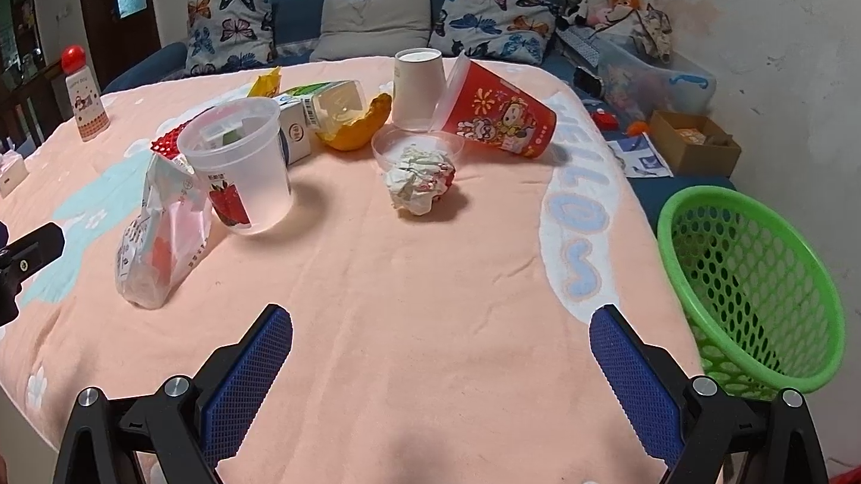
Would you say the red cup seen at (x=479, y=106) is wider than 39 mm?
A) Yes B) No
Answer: A
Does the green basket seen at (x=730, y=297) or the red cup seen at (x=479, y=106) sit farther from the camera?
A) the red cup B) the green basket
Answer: B
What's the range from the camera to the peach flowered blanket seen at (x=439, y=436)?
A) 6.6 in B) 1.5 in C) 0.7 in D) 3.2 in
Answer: A
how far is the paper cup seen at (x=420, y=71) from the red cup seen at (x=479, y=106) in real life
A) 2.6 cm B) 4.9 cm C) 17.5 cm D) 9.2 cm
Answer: D
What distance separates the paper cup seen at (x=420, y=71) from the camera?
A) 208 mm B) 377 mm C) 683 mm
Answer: B
